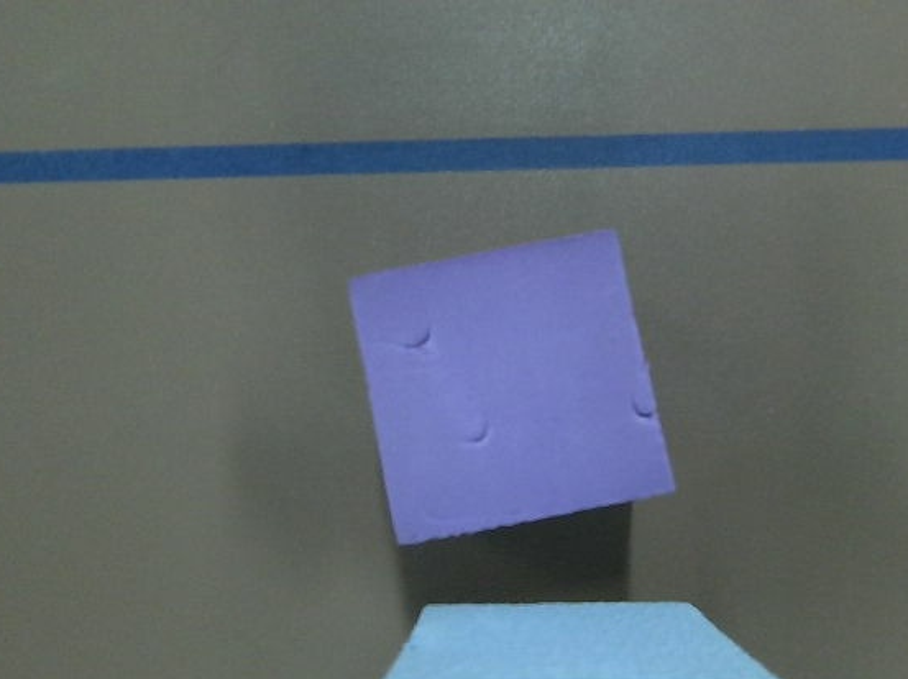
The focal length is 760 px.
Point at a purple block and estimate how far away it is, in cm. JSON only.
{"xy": [509, 376], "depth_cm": 16.5}
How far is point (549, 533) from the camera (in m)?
0.222
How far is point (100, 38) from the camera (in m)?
0.236
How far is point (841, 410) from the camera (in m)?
0.223
